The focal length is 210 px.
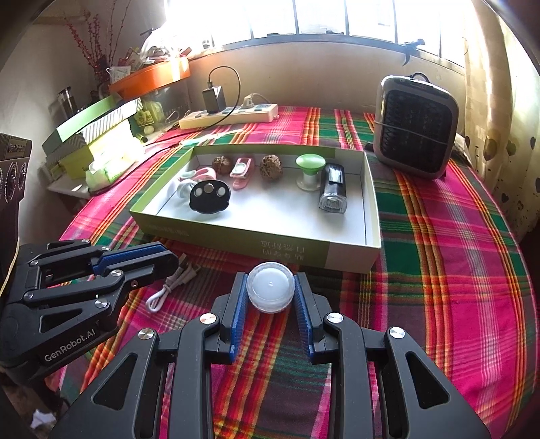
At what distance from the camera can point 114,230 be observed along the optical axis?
228 millimetres

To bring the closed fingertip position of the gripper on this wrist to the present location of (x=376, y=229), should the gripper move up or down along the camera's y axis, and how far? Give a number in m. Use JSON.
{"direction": "up", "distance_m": 0.035}

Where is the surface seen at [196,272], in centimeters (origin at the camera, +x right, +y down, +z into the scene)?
(-6.4, 4.1, 17.3)

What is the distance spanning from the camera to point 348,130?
13.99 inches

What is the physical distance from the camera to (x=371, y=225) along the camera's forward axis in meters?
0.164

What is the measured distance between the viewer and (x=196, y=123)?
0.455 m

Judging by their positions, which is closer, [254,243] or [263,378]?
[263,378]

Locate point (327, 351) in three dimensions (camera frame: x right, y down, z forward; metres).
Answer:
(0.022, 0.046, 0.065)

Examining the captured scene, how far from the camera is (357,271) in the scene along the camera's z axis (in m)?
0.152

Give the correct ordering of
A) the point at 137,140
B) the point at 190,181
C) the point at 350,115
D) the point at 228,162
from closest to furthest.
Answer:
1. the point at 190,181
2. the point at 228,162
3. the point at 137,140
4. the point at 350,115

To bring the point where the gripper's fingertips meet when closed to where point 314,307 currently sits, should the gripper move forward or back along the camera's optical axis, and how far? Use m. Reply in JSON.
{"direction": "back", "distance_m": 0.044}

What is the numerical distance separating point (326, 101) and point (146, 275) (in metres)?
0.604

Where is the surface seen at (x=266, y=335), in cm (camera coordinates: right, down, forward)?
(-0.1, 7.6, 13.1)

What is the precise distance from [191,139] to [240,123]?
11.5cm

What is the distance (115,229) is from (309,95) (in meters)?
0.575

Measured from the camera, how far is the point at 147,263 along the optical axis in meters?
0.115

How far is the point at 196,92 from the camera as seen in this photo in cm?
57.4

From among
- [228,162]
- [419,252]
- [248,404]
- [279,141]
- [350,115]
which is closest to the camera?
[248,404]

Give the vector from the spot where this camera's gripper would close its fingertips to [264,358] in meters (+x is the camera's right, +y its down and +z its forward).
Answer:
(-0.004, 0.052, -0.010)

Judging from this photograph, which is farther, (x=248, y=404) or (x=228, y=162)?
(x=228, y=162)

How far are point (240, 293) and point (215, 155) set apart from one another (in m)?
0.235

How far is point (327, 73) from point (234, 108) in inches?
11.37

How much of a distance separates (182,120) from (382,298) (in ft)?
1.840

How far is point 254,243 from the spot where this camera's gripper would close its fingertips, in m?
0.041

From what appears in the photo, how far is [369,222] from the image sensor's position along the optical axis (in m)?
0.173

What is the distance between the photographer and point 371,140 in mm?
319
